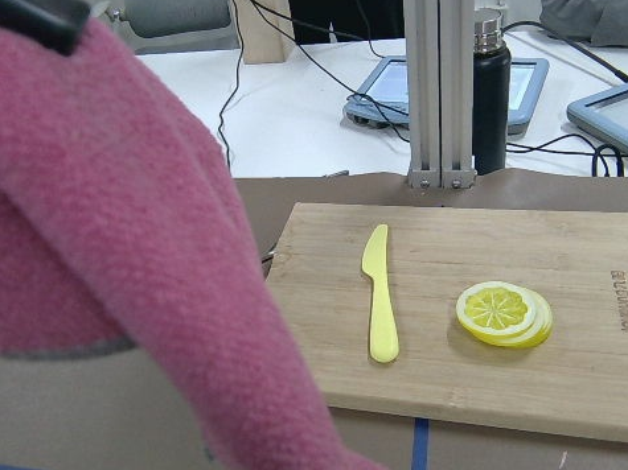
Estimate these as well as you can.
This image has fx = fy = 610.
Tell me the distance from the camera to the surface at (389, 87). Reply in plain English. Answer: Relative to the camera, the surface at (389, 87) sits at a depth of 1065 mm.
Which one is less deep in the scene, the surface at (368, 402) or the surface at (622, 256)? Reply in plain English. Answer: Of the surface at (368, 402) and the surface at (622, 256), the one in front from the camera's view is the surface at (368, 402).
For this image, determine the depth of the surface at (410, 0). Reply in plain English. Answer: The estimated depth of the surface at (410, 0) from the camera is 538 mm.
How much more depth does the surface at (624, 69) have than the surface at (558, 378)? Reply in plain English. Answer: The surface at (624, 69) sits deeper in the scene than the surface at (558, 378), by 608 mm.
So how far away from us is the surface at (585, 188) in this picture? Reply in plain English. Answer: In this image, the depth of the surface at (585, 188) is roughly 625 mm.
